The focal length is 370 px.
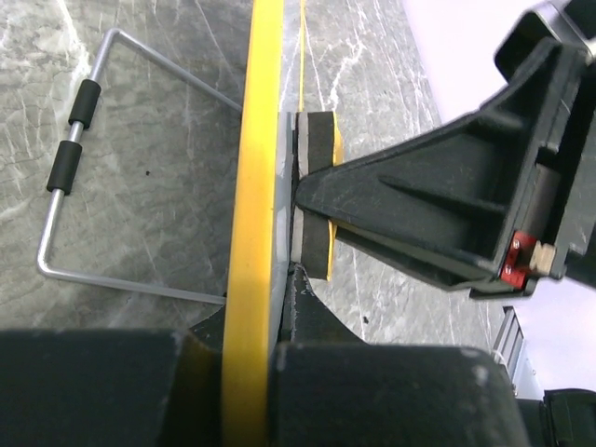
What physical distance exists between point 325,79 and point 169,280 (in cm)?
28.8

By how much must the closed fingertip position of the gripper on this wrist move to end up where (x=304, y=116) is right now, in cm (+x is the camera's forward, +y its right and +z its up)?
(0.3, 0.9, 6.3)

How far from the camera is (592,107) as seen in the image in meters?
0.132

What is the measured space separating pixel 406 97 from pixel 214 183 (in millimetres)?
434

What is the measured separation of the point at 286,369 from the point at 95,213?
0.627 ft

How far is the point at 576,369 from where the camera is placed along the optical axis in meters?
0.708

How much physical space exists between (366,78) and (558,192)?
15.46 inches

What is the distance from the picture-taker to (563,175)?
131mm

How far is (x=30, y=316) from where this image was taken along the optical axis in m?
0.160

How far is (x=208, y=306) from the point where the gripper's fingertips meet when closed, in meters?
0.099

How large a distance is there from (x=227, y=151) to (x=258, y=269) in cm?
21.3

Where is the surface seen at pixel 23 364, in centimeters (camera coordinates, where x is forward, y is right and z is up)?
(3.1, -2.4, -1.2)

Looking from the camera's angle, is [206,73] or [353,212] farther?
[206,73]

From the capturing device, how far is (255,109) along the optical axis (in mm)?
85

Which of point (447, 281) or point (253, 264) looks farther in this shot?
point (447, 281)

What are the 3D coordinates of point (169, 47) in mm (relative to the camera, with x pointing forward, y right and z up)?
(251, -89, 124)

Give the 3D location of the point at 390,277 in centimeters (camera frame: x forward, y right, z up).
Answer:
(40.4, 10.4, -5.8)

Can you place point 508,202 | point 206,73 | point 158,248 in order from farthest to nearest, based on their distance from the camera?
point 206,73, point 158,248, point 508,202

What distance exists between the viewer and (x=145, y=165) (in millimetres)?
218

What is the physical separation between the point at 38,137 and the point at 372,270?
0.301 metres

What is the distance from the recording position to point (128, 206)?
0.672 feet

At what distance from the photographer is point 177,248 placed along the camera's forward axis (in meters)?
0.221

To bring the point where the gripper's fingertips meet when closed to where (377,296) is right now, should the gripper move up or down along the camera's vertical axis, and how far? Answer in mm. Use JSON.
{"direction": "down", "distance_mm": 55}

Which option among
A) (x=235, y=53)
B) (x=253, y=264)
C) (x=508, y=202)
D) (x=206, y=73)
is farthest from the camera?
(x=235, y=53)

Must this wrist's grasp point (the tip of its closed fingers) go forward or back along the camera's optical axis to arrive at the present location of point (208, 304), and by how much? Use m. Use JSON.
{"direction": "forward", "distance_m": 0.079}

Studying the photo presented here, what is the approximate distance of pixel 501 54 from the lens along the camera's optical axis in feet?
0.674
